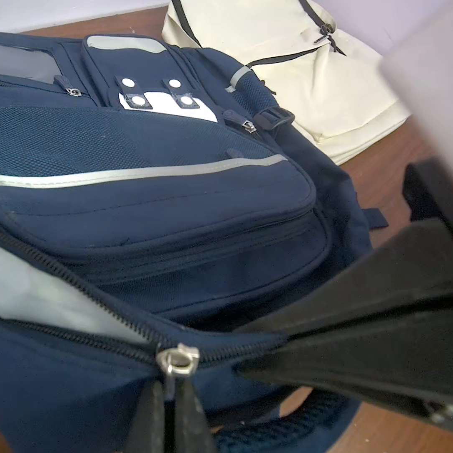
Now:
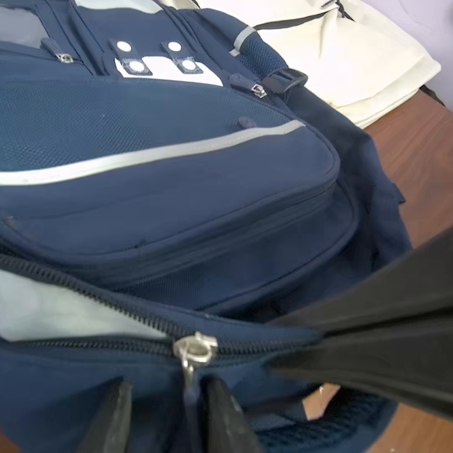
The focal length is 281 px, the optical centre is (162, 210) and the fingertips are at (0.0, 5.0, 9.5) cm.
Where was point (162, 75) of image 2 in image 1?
[161, 109]
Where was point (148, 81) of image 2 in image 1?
[148, 114]
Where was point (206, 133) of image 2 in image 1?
[196, 160]
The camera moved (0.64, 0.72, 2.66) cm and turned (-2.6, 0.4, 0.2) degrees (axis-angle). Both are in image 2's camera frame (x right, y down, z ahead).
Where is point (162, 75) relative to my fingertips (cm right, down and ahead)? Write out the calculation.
In image 1: (161, 109)
Lens distortion: small
Corrected for the turn = (161, 109) rotated by (2.6, -0.4, -0.2) degrees = (159, 94)
Shift in y = 94 − 75 = 19 px
Pixels from centre = 94 − 210 = -116 px
Depth = (focal length × move down − pixels from centre × move ahead) ÷ shift = (281 × 0.72 − (-116) × 2.66) ÷ 19 = (202.32 − (-308.56)) ÷ 19 = 510.88 ÷ 19 = 26.9 cm
Right of the camera ≈ 0.0 cm
Down from the camera ≈ -12.1 cm
Offset = (right, down, depth) − fingertips = (0.0, -12.1, 26.9) − (0.0, 5.0, 9.5) = (0.0, -17.1, 17.4) cm
Between the fingers? no
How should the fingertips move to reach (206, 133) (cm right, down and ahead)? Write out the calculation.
In image 1: (196, 160)
Lens distortion: small, but non-square pixels can throw off triangulation
Estimated depth ≈ 18.7 cm
Right of the camera ≈ 3.0 cm
Down from the camera ≈ -4.8 cm
Offset = (right, down, depth) − fingertips = (3.0, -4.8, 18.7) − (0.0, 5.0, 9.5) = (3.0, -9.8, 9.2) cm
Between the fingers? no
